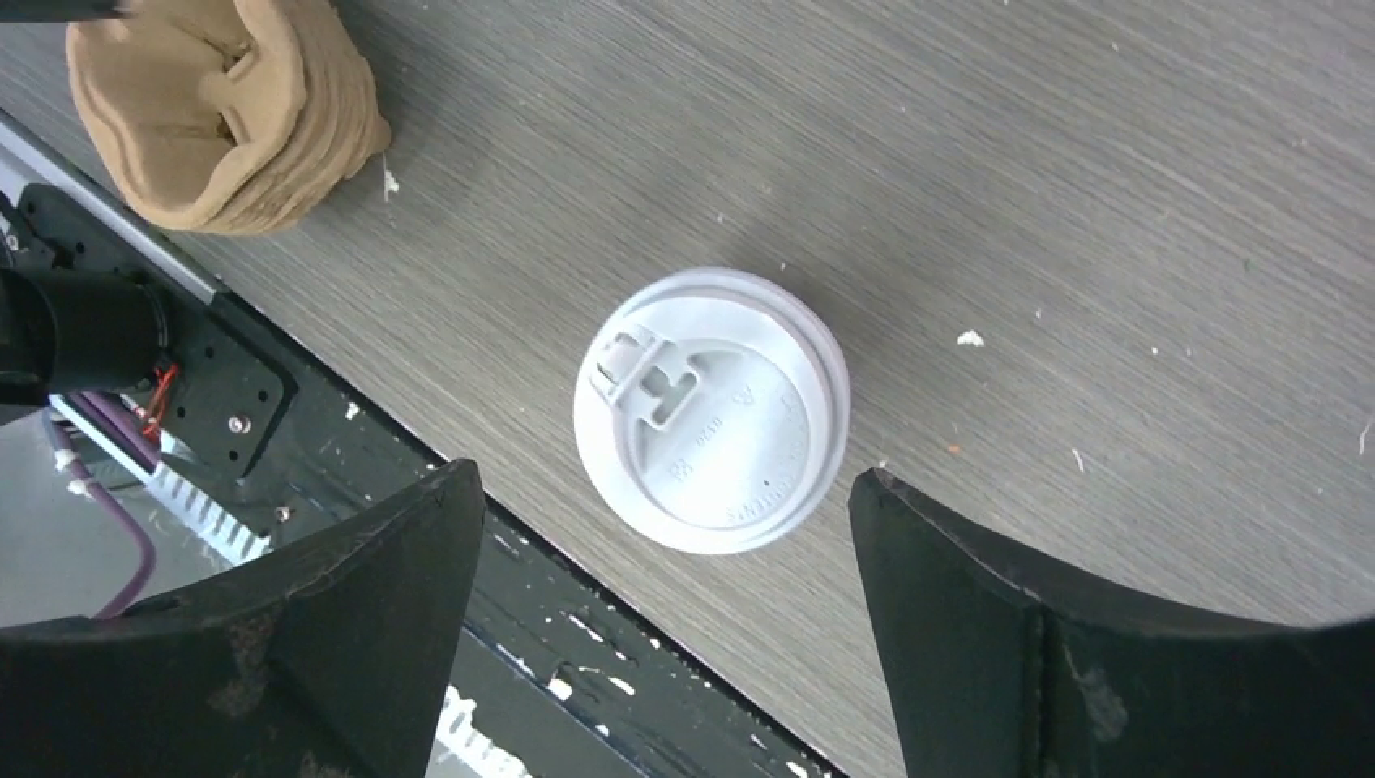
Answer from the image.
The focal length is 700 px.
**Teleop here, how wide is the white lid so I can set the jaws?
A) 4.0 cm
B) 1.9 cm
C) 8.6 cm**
C

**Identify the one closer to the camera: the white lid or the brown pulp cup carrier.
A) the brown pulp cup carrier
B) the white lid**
B

